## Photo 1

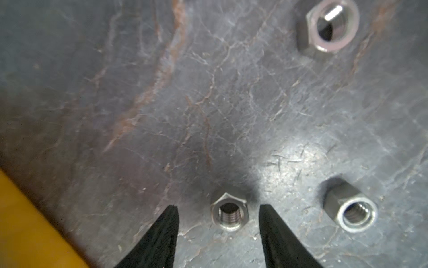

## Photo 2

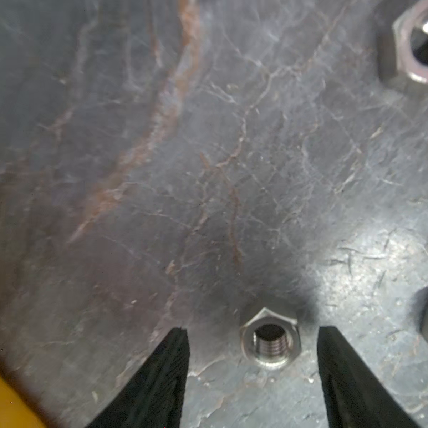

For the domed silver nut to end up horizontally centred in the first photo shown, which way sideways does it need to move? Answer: left
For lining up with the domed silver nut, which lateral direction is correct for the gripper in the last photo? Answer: right
